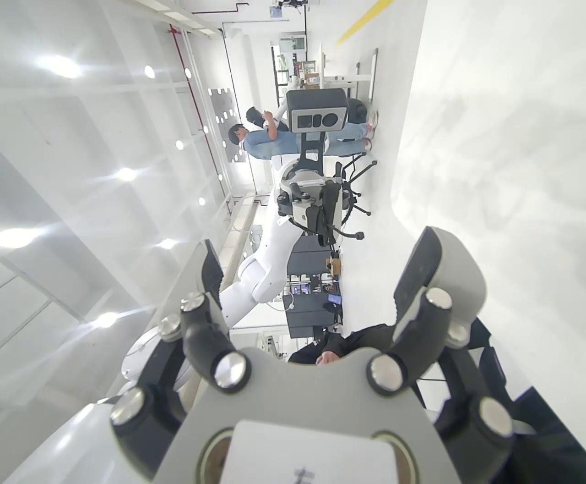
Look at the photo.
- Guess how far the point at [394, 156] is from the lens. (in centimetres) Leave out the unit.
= 181.6
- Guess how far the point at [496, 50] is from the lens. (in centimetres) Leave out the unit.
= 19.3
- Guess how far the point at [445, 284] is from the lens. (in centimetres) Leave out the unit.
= 7.4
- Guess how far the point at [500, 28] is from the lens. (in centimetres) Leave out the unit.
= 18.8
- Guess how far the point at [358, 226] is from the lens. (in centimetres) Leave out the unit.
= 322.9
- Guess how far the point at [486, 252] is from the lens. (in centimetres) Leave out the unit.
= 21.2
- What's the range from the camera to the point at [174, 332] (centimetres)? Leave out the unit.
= 7.3
